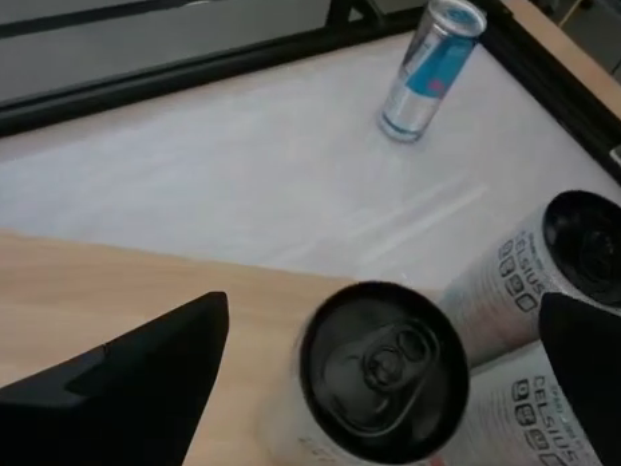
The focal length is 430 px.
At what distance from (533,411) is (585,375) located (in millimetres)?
80

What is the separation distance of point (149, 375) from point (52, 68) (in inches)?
55.54

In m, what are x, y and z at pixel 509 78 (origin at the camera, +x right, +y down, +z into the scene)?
(0.258, -0.201, 0.543)

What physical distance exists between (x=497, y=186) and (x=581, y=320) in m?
0.394

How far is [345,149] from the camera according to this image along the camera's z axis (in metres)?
0.430

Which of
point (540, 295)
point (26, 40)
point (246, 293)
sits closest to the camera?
point (540, 295)

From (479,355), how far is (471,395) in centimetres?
3.7

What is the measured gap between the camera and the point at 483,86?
0.525 meters

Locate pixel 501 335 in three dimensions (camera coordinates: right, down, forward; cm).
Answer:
(9.3, 5.0, 20.4)

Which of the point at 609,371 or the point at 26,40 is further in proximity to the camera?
the point at 26,40

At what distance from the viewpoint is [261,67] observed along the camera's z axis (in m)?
0.455

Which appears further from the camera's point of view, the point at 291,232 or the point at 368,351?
the point at 291,232

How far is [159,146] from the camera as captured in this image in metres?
0.387

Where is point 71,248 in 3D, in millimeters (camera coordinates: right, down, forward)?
(-147, 10, 278)

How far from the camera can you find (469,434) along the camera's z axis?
19.1 centimetres

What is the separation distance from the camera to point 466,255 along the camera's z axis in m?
0.396

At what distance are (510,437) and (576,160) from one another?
1.436 ft

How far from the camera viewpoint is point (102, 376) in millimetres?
65

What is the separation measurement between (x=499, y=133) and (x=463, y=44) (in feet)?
0.571

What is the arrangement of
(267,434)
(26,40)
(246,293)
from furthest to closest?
(26,40) > (246,293) > (267,434)

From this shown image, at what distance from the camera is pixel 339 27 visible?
1.630 feet

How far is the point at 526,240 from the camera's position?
0.585ft
